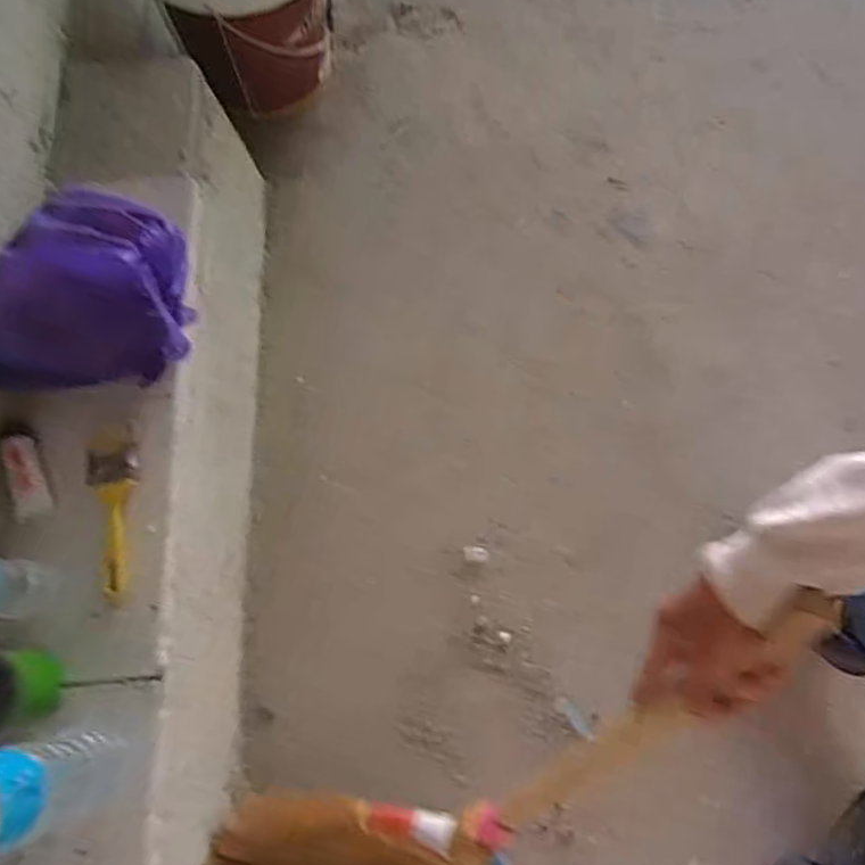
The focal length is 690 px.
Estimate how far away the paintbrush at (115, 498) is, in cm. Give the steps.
Edges: (111, 433), (111, 601)
Physical span across the view ≈ 18.0 cm
Apparent span = 601 - 433 = 168 px
Distance = focal length * physical span / apparent span = 690 * 18.0 / 168 = 73.9 cm
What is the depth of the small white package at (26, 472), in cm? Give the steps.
Edges: (15, 433), (36, 518)
Physical span across the view ≈ 9.4 cm
Apparent span = sqrt((36 - 15)^2 + (518 - 433)^2) = 88 px
Distance = focal length * physical span / apparent span = 690 * 9.4 / 88 = 73.7 cm
